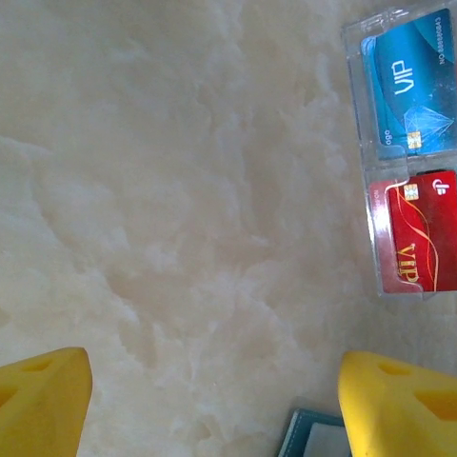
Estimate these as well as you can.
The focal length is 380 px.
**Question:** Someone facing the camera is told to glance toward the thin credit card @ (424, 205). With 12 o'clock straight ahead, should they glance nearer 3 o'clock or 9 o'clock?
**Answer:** 9 o'clock

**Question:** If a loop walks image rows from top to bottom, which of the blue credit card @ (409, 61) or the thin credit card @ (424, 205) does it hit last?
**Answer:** the thin credit card

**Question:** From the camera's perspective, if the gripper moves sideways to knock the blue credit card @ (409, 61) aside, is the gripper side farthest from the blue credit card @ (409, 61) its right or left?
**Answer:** left

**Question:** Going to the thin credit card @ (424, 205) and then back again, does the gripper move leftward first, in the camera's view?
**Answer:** no

